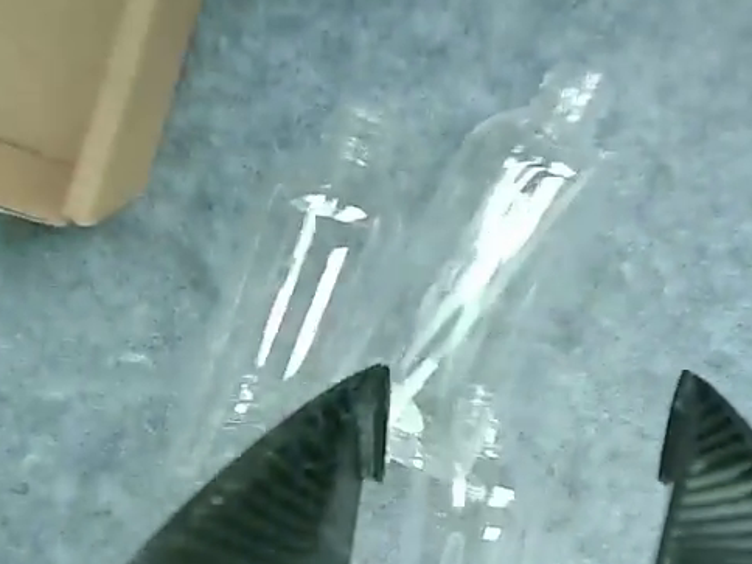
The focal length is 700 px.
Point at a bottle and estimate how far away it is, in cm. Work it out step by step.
Position in the image: (295, 305)
Endpoints: (241, 278), (366, 324)
Span in the image = √((366 − 241)² + (324 − 278)²) = 133 px
Actual span ≈ 4.0 cm
Distance = focal length × actual span / span in the image = 700 × 4.0 / 133 = 21.1 cm
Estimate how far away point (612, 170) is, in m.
0.209
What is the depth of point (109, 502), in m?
0.224
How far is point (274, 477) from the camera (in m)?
0.095
